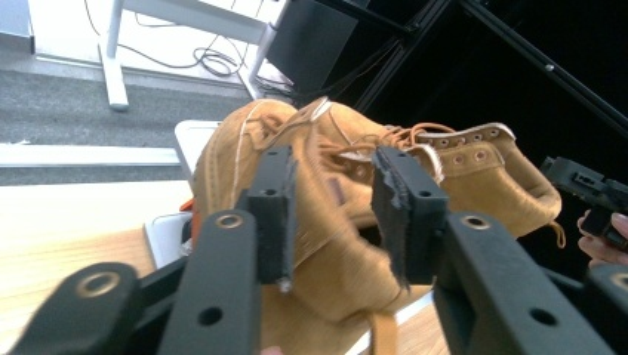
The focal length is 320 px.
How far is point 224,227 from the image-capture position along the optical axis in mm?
73

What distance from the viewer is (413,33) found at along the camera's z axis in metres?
1.36

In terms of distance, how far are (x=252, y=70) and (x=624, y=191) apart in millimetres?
1873

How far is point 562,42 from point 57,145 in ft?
5.76

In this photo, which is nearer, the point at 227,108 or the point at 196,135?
the point at 196,135

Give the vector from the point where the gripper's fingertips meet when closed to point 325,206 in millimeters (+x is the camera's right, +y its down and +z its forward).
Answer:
(-6, 9, 6)

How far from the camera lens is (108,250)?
36.9cm

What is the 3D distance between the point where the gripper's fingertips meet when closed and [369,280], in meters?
0.04

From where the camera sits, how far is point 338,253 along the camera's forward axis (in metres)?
0.12

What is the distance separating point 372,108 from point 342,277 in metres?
1.53

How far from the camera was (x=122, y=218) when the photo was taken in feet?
1.32

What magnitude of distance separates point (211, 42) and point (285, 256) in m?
2.30

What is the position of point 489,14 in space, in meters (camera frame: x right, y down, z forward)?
(0.645, -0.602, 1.169)

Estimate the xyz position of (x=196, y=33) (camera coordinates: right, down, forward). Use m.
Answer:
(-0.759, -0.934, 2.064)

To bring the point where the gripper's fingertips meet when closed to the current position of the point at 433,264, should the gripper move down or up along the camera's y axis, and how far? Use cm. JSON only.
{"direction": "down", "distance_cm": 2.1}

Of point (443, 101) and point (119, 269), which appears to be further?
point (443, 101)

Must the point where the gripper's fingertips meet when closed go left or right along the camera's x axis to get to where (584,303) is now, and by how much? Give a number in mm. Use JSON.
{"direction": "right", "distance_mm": 43}

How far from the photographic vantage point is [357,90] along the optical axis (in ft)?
5.59

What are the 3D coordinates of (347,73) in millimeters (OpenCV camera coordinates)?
(184, -575, 1764)

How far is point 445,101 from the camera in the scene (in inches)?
55.33

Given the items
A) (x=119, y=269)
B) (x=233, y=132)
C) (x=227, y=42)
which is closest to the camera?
(x=119, y=269)

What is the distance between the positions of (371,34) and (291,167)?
1652 mm

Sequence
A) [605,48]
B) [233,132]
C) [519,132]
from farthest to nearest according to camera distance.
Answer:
[519,132] > [605,48] > [233,132]

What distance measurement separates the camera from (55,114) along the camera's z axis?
1165mm

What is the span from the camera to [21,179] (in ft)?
3.20

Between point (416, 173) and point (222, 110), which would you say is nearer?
point (416, 173)

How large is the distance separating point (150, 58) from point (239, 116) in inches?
66.05
